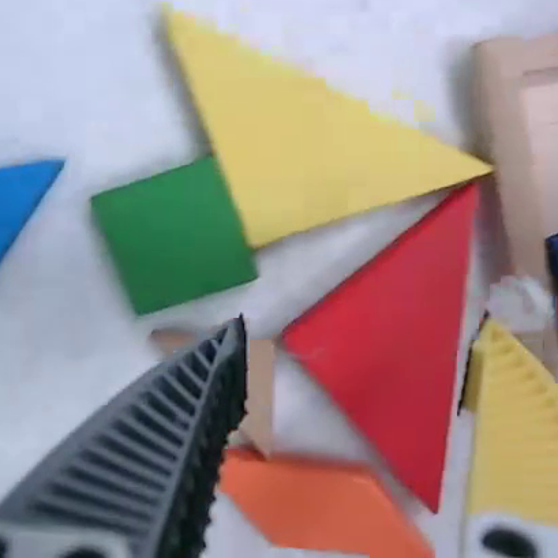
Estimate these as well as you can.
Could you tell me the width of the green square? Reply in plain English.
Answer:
Around 3.6 cm, I'd say.
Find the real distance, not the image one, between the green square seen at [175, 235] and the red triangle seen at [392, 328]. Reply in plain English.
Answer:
Roughly 6.5 cm in a straight line.
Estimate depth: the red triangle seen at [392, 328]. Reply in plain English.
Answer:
It's roughly 17.1 cm from the lens.
